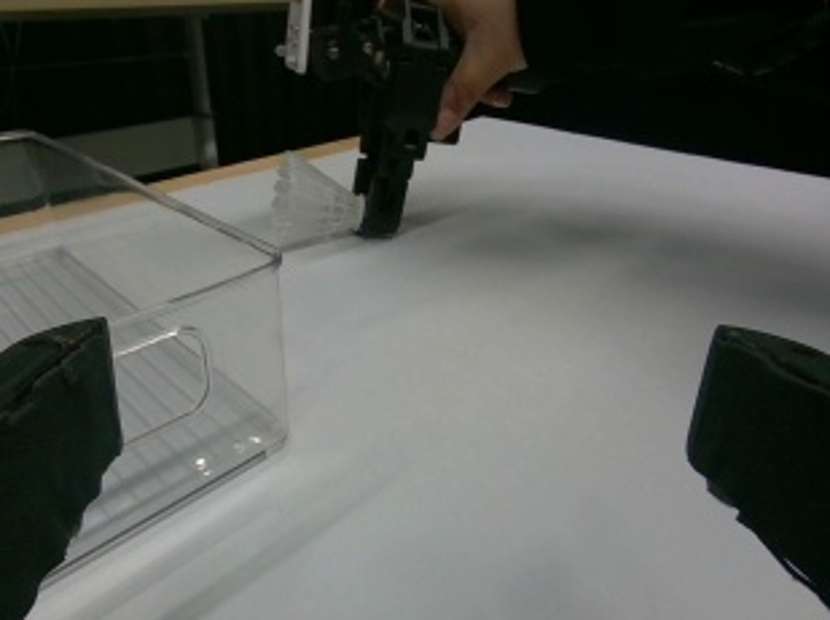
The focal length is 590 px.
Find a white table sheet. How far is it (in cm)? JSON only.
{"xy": [476, 505], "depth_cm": 20.3}
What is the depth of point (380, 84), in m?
0.353
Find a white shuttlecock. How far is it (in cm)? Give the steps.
Location: (318, 208)
Edges: (275, 199), (361, 199)
Size in the image = 361 - 275 = 86 px
Physical size: about 5.8 cm
Distance from the camera = focal length * physical size / size in the image = 590 * 5.8 / 86 = 39.8 cm
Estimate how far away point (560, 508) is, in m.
0.202
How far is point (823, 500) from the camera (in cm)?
7.0
